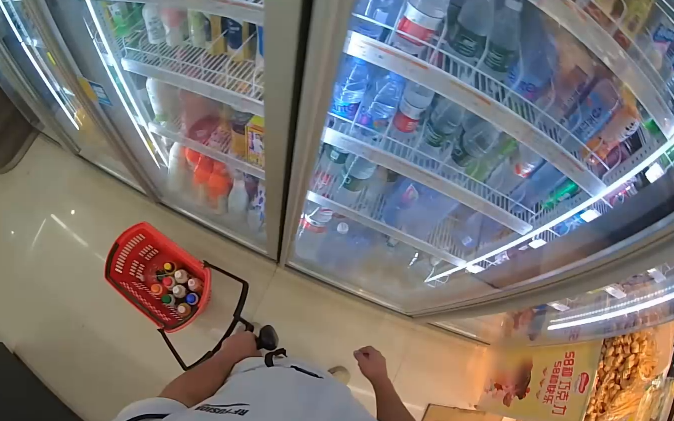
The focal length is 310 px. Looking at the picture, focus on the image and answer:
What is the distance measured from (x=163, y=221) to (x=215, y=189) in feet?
1.714

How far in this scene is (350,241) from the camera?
1.222m

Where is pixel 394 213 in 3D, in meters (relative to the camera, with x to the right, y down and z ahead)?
(0.198, 0.012, 1.037)

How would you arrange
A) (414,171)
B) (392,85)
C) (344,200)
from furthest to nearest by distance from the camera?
(344,200) > (414,171) > (392,85)

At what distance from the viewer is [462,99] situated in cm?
48.4

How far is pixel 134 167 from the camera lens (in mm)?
1043

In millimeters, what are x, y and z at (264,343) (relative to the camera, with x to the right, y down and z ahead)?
(-166, 323, 680)

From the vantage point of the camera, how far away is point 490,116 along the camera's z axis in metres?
0.492

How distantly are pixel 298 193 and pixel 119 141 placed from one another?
0.779 metres

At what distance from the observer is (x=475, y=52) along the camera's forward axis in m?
0.483

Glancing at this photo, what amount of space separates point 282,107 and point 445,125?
378 mm

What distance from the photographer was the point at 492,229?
36.59 inches

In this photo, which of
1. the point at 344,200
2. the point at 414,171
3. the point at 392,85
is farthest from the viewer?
the point at 344,200

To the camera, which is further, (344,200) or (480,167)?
(344,200)

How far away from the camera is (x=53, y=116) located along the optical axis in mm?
1115

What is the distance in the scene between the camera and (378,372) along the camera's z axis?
0.667m

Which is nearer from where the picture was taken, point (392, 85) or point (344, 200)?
point (392, 85)

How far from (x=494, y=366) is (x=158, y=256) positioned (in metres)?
1.951

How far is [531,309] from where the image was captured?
1332 millimetres

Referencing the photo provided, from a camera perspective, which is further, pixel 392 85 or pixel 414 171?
pixel 414 171

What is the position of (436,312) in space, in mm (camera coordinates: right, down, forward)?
(539, 544, 1521)

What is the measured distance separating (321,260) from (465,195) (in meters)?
0.771

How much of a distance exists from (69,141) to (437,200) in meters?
1.932
